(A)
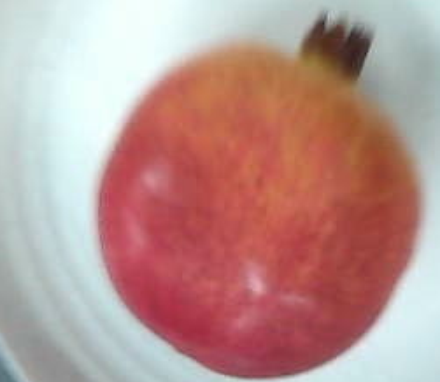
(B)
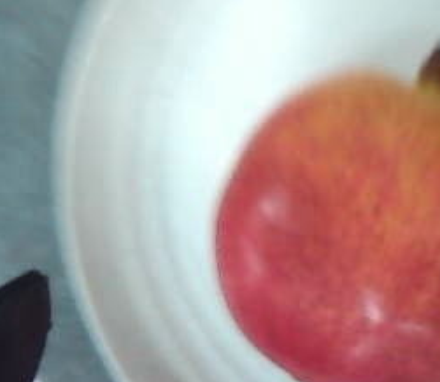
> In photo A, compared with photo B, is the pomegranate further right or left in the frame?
left
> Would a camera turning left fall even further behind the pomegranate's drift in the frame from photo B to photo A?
no
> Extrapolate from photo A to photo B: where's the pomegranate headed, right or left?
right
